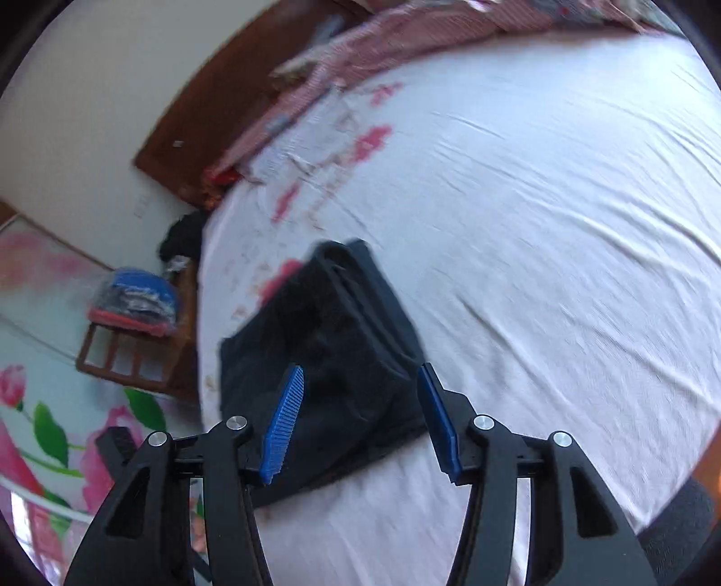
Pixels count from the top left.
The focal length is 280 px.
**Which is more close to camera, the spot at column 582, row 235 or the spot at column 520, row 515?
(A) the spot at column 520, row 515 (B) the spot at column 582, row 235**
(A)

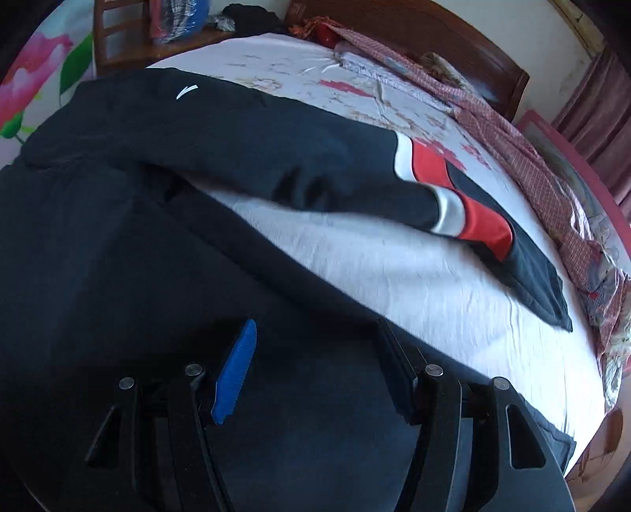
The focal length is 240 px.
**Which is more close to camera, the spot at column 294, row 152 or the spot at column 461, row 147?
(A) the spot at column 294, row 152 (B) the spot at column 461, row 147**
(A)

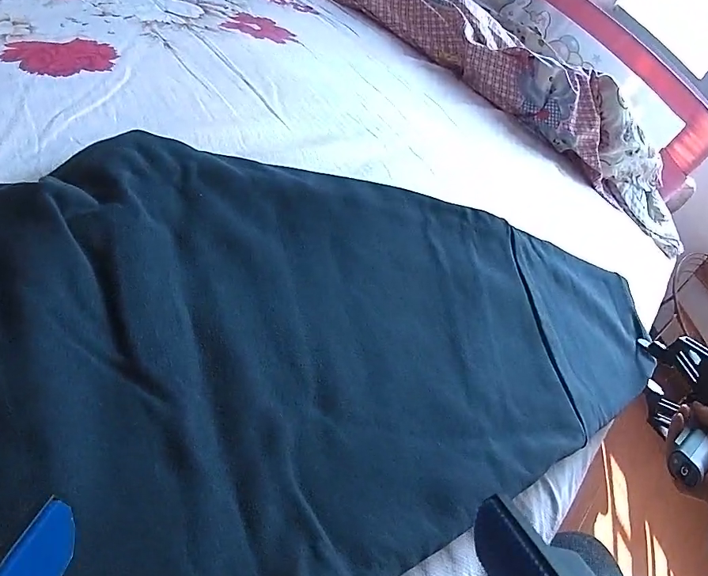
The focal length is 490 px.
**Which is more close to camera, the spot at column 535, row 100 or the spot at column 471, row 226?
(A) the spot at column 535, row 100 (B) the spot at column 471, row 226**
(B)

